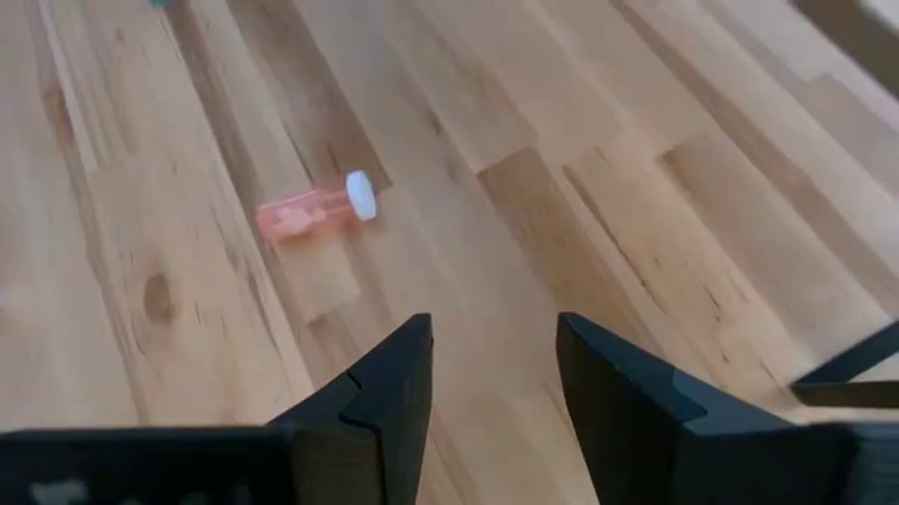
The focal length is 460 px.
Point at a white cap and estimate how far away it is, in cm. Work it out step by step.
Position in the image: (360, 191)
Opposite edges: (354, 171), (368, 219)
Apparent size = sqrt((368 - 354)**2 + (219 - 171)**2) = 50 px
Actual size ~ 2.8 cm
Distance from the camera = focal length * actual size / apparent size = 460 * 2.8 / 50 = 25.8 cm
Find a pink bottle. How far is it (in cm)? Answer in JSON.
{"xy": [326, 208], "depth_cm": 27.0}
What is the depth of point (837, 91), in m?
0.258
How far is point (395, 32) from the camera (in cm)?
30.7
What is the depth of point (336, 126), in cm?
28.9
